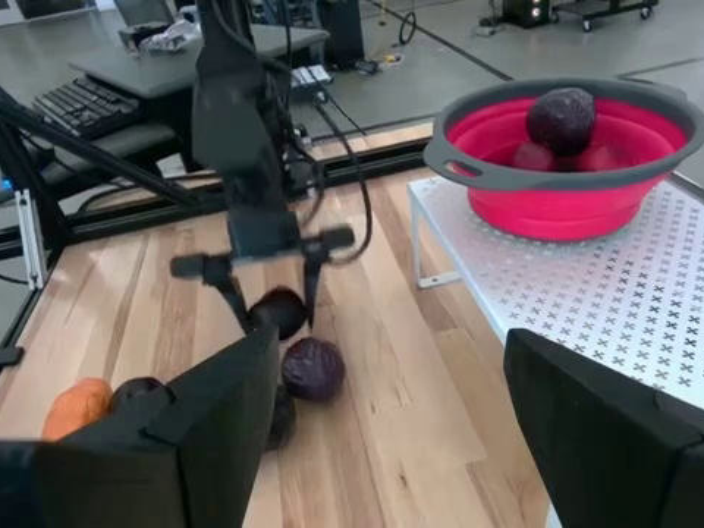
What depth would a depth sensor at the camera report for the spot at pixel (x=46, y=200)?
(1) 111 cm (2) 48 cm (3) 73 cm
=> 3
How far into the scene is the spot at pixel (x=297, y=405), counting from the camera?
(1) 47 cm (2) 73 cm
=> 1
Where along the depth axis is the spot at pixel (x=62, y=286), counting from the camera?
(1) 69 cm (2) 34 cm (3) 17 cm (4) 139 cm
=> 1
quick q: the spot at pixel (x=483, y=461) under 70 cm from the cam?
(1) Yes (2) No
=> 1
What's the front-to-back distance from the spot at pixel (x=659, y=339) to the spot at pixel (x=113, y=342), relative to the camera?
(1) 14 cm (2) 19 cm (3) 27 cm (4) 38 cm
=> 3
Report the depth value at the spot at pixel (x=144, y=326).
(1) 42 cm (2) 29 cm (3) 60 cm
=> 3
